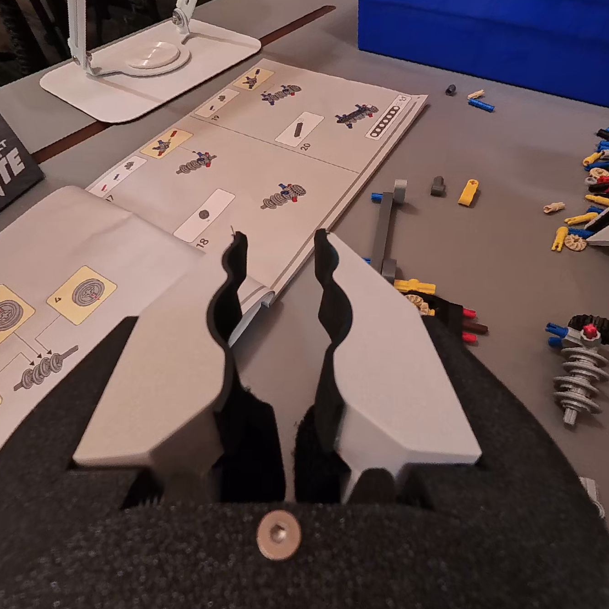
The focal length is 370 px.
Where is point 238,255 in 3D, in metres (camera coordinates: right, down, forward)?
(-0.024, -0.018, 0.127)

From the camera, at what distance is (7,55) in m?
1.66

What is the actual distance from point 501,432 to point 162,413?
6.3cm

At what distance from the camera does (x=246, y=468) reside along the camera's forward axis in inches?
7.08

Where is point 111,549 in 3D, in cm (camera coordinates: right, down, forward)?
(-2.6, 3.2, 4.9)

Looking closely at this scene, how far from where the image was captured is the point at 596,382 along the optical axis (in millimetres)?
204

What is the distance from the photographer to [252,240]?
25.0cm

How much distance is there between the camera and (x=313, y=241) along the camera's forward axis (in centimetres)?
24.9

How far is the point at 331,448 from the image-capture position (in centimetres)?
18.8

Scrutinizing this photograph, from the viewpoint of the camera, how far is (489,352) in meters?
0.21

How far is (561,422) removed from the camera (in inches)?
7.58

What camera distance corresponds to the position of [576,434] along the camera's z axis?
0.19 meters

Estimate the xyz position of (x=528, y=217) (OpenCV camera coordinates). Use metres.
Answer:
(0.158, -0.063, 0.267)

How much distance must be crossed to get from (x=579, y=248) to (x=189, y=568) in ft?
0.95
